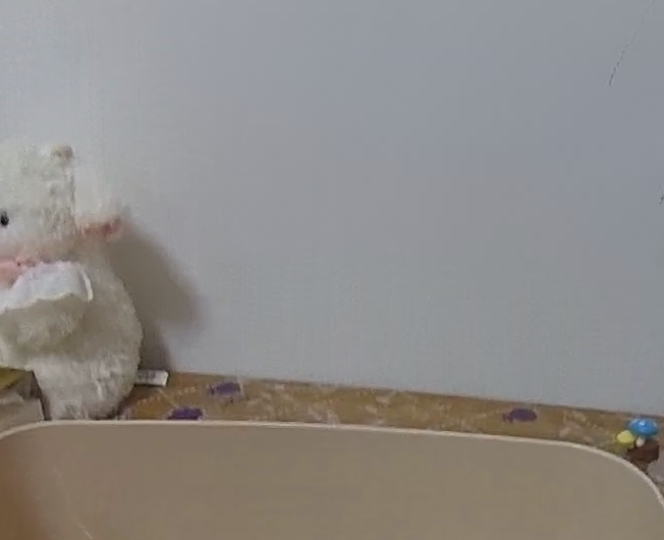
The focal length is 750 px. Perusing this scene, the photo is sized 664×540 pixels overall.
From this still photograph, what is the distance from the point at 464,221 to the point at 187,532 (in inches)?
13.10

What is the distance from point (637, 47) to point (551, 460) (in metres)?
0.348

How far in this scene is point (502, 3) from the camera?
0.526m

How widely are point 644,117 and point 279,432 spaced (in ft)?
1.200

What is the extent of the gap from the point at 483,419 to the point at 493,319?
3.09 inches

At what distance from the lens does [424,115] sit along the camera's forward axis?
0.562 m

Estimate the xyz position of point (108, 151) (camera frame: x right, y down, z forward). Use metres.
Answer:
(-0.194, -0.108, 0.637)

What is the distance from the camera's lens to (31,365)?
21.35 inches

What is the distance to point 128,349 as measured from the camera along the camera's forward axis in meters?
0.605

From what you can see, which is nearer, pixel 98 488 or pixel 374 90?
pixel 98 488

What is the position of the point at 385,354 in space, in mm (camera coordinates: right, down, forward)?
(43, 68, 616)

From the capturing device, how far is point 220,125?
607mm

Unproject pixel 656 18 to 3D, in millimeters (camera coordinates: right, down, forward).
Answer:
(220, -192, 497)

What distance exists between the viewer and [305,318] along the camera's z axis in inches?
24.71

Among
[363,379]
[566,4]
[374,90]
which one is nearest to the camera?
[566,4]

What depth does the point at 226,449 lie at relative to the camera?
0.318 meters

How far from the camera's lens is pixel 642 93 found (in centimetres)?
51.3

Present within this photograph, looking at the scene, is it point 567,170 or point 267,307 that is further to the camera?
point 267,307

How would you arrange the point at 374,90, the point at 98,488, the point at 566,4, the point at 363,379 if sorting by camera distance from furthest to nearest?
the point at 363,379 → the point at 374,90 → the point at 566,4 → the point at 98,488

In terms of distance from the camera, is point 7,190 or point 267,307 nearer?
point 7,190

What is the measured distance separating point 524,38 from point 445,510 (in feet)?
1.190

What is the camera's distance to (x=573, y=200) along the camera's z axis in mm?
545

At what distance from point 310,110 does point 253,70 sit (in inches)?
2.26
